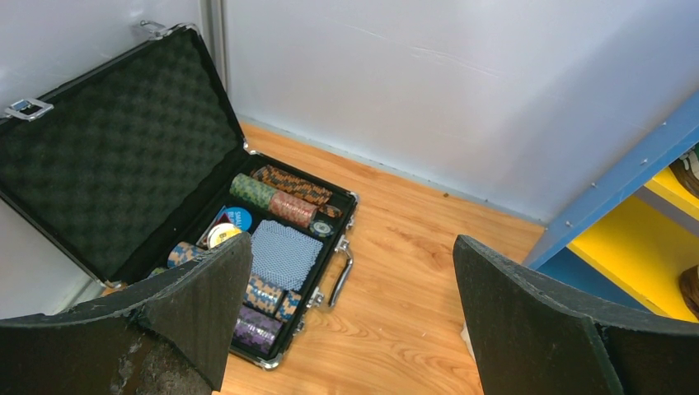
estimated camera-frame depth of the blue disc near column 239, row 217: 0.541m
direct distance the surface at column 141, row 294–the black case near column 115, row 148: 0.407m
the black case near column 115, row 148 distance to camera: 0.409m
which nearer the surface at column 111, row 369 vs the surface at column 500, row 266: The surface at column 111, row 369
